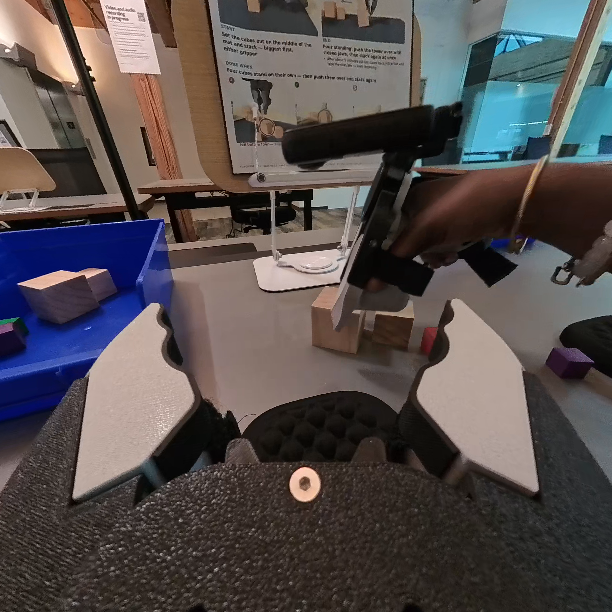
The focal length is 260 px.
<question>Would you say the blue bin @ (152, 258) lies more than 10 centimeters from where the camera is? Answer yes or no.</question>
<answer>Yes</answer>
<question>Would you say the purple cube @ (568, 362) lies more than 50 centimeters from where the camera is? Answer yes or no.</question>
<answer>No</answer>
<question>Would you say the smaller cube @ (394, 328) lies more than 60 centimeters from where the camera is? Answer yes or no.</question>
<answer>No</answer>
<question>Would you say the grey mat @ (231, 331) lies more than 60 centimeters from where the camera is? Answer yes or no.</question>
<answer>No</answer>
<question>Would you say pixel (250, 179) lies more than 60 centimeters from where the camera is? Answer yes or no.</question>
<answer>No</answer>
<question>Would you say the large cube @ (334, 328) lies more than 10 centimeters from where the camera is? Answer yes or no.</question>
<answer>Yes</answer>
